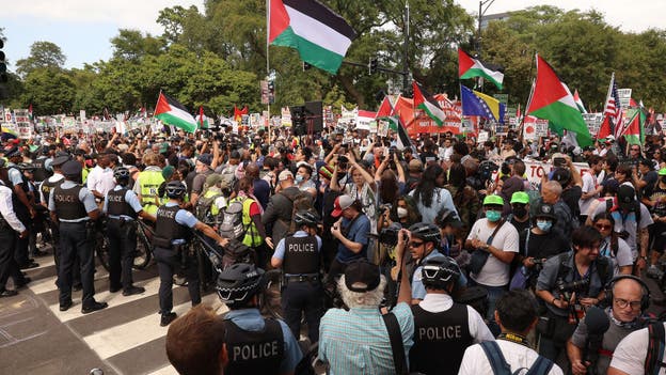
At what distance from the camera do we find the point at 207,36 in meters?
52.1

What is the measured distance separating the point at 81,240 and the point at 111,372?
2.09 metres

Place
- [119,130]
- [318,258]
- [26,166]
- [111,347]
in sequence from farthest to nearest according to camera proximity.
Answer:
[119,130] > [26,166] > [111,347] > [318,258]

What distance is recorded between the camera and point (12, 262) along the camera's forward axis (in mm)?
6953

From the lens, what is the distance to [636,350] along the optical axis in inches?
102

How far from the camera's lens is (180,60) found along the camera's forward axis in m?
43.2

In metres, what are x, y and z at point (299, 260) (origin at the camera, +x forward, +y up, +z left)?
(4.45, -0.72, 0.33)

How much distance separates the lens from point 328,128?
75.3 feet

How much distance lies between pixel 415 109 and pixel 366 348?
975 centimetres

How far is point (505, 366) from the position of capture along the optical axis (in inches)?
88.7

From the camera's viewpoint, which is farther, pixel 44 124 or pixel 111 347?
pixel 44 124

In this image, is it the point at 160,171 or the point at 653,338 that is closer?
the point at 653,338

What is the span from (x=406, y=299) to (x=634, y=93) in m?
47.7

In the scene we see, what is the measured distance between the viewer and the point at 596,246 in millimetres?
3533

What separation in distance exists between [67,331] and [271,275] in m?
2.98

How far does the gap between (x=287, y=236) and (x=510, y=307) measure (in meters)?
2.58

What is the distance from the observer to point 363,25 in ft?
116

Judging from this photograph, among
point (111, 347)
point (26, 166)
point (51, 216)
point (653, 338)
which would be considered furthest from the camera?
point (26, 166)

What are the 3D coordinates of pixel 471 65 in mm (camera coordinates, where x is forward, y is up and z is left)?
(12992, 3533, -4013)

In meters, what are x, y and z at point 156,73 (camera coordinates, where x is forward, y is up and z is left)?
(42.50, 10.85, 16.78)

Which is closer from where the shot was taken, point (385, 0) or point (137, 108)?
point (385, 0)

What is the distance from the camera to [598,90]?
1508 inches

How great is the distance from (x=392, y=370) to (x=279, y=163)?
21.9 feet
